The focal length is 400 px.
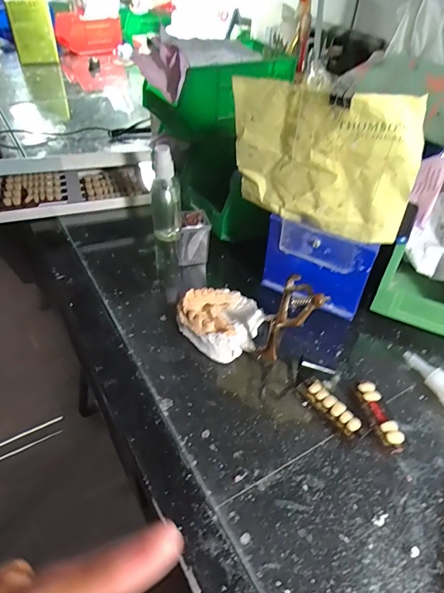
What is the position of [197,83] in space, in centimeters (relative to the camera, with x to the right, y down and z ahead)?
(-2.7, -23.6, 43.9)

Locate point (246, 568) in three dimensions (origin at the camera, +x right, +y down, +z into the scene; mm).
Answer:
(15, 165, 242)

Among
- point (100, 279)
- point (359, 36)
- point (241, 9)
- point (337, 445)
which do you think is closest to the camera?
point (337, 445)

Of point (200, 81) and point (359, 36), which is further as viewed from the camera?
point (359, 36)

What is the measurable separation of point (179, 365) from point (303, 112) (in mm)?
226

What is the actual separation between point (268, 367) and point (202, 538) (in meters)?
0.14

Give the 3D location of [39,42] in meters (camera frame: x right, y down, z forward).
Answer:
(-0.524, -0.728, 1.138)

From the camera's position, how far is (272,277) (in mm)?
420

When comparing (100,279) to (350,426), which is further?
(100,279)

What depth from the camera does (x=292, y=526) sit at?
10.22 inches

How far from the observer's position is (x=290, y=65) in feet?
1.60

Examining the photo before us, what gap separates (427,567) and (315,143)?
0.967 ft

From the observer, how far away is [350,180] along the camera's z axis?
1.047 ft

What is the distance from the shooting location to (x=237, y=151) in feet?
1.15

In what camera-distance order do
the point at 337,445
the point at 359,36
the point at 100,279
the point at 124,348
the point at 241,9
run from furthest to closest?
the point at 241,9, the point at 359,36, the point at 100,279, the point at 124,348, the point at 337,445

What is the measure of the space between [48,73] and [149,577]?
1.16 m

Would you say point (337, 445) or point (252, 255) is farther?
point (252, 255)

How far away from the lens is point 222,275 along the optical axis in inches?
19.14

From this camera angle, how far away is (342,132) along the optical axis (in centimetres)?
28.8

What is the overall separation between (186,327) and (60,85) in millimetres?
962

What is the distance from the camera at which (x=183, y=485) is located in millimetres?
276

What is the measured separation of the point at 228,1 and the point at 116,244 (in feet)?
3.02

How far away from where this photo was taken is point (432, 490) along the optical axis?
27.8cm
